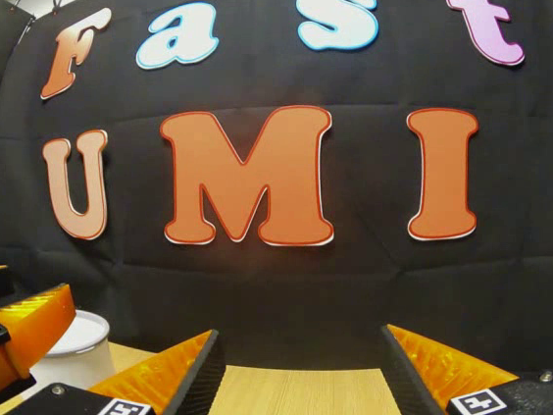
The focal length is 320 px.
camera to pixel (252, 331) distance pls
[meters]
I'd say 0.640 m.
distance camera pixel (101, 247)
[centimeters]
Maybe 70.3 cm.
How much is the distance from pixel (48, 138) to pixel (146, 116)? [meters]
I'd say 0.341 m.
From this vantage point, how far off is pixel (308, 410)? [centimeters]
Roughly 46.6 cm from the viewpoint.
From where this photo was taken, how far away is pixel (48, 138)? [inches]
It's roughly 27.7 in from the lens.
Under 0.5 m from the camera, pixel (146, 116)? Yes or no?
No.
